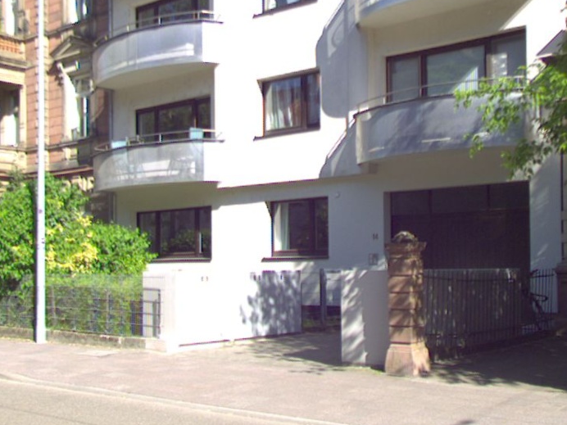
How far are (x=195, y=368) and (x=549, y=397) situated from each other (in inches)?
205

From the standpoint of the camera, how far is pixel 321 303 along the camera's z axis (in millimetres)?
16814

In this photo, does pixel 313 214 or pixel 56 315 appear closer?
pixel 56 315

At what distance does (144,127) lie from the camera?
79.8 ft

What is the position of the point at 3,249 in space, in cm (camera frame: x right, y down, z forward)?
(-568, 73, 1641)

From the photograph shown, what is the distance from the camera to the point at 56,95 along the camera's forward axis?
25654 millimetres

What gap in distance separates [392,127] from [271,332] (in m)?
4.52

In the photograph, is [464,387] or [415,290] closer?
[464,387]

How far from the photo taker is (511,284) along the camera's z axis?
1351 centimetres

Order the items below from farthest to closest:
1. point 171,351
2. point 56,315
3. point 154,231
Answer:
point 154,231
point 56,315
point 171,351

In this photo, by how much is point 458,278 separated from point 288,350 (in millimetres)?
3239

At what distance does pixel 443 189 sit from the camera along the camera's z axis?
17.1 m

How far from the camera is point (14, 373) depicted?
38.7 feet

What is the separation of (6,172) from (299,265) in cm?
1157

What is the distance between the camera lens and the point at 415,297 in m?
10.4

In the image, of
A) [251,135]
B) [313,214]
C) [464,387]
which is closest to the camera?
[464,387]

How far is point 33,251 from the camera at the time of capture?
52.9 ft

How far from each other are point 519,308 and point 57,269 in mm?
8856

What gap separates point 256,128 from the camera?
19.8m

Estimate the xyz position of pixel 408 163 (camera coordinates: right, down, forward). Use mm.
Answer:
(2607, -1001, 17293)

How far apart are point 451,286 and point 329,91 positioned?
752 cm

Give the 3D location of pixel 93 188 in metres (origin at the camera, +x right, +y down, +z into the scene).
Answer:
(-5.29, -0.65, 22.65)

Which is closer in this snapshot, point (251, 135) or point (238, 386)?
point (238, 386)
